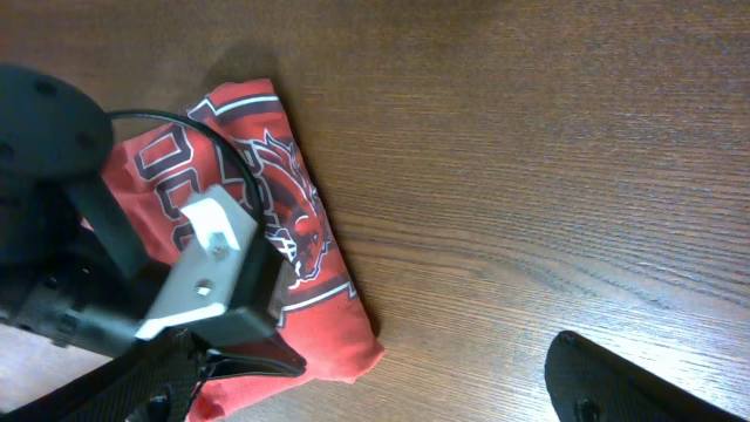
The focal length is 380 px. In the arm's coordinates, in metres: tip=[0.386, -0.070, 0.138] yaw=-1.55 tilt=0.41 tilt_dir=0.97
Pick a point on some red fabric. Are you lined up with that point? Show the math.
Red fabric: pixel (165, 165)
Going straight down, the gripper lands at: (454, 223)
Offset right in the picture ~ -0.196 m
Offset up in the picture ~ 0.031 m
Picture right, in the arm's axes = (cos(yaw), sin(yaw)) = (cos(-1.55), sin(-1.55)) = (0.021, -1.000)
Picture up, in the arm's axes = (-sin(yaw), cos(yaw)) = (1.000, 0.021)
Move = offset right * picture right + offset up * picture up = -0.196 * (0.021, -1.000) + 0.031 * (1.000, 0.021) = (0.027, 0.197) m
Goal = tip + move = (0.386, -0.070) + (0.027, 0.197) = (0.413, 0.127) m
Length of the move = sqrt(0.027**2 + 0.197**2) = 0.199 m
Lined up (within 0.02 m)? 0.199 >= 0.02, so no
